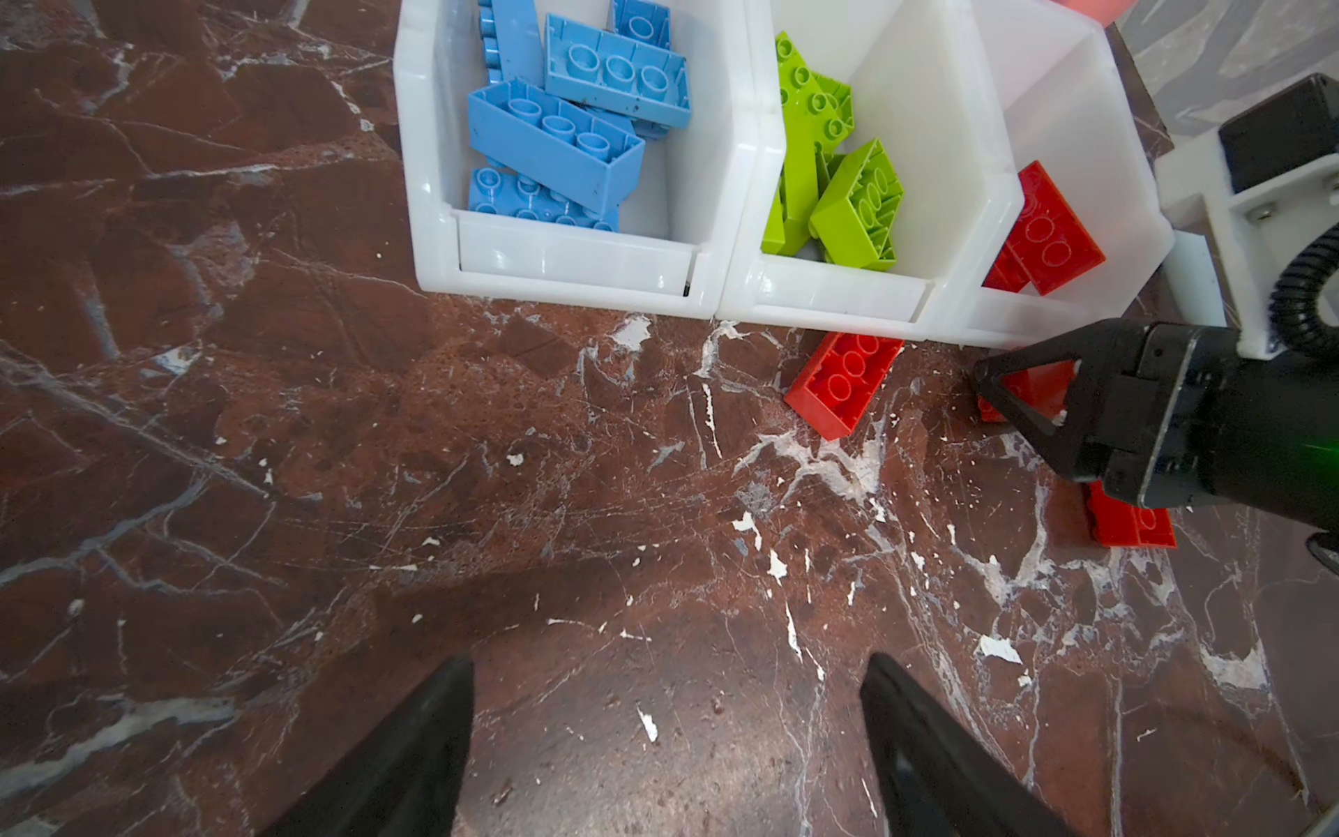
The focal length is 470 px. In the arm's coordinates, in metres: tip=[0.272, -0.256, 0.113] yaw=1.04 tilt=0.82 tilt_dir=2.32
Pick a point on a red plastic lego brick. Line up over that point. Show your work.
Red plastic lego brick: pixel (1123, 524)
Where the gripper would land: (584, 633)
Error right in the picture: about 0.300 m
Error up in the picture: about 0.045 m
Picture right, in the arm's axes = (cos(yaw), sin(yaw)) = (cos(1.04), sin(1.04)) = (0.506, 0.862)
Picture up, in the arm's axes = (-sin(yaw), cos(yaw)) = (-0.862, 0.506)
Move = error right * picture right + error up * picture up = 0.300 * (0.506, 0.862) + 0.045 * (-0.862, 0.506) = (0.113, 0.281) m
New position = tip + move = (0.272, -0.256) + (0.113, 0.281) = (0.385, 0.025) m
Distance to move = sqrt(0.113^2 + 0.281^2) = 0.303 m
Lined up before moving (within 0.02 m)? 0.303 >= 0.02, so no
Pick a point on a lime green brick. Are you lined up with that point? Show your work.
Lime green brick: pixel (853, 219)
Where the gripper would land: (584, 633)
Error right in the picture: about 0.100 m
Error up in the picture: about 0.160 m
Picture right, in the arm's axes = (cos(yaw), sin(yaw)) = (cos(1.04), sin(1.04)) = (0.506, 0.862)
Picture up, in the arm's axes = (-sin(yaw), cos(yaw)) = (-0.862, 0.506)
Move = error right * picture right + error up * picture up = 0.100 * (0.506, 0.862) + 0.160 * (-0.862, 0.506) = (-0.087, 0.167) m
New position = tip + move = (0.272, -0.256) + (-0.087, 0.167) = (0.185, -0.089) m
Distance to move = sqrt((-0.087)^2 + 0.167^2) = 0.188 m
Lined up (within 0.02 m)? 0.188 >= 0.02, so no
